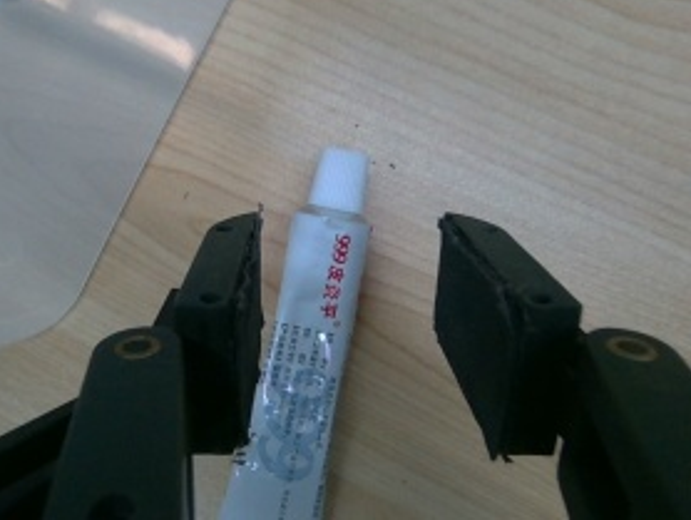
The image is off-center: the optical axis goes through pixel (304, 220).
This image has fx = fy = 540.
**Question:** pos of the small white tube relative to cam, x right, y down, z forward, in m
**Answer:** (-0.008, 0.068, 0.135)

